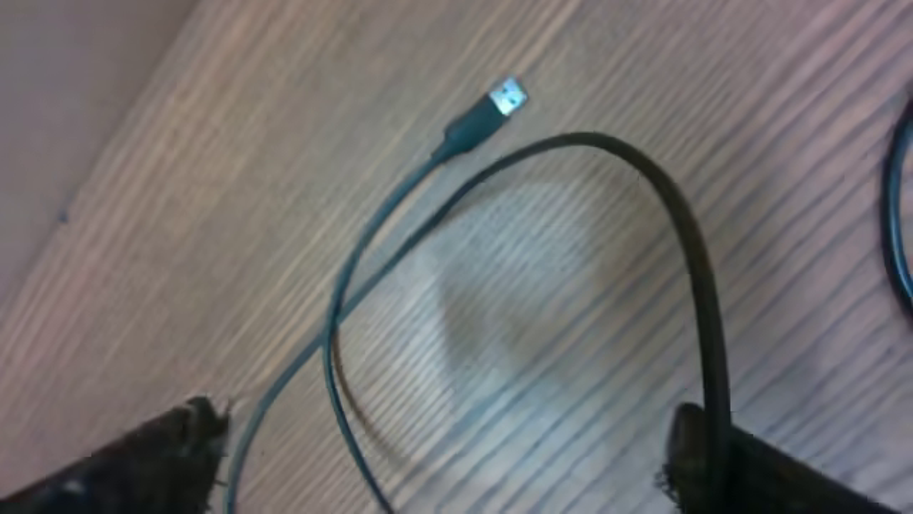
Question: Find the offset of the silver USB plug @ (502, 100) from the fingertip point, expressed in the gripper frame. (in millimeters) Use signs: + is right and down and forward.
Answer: 22, -48, 148

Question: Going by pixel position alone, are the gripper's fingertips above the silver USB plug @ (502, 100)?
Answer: no

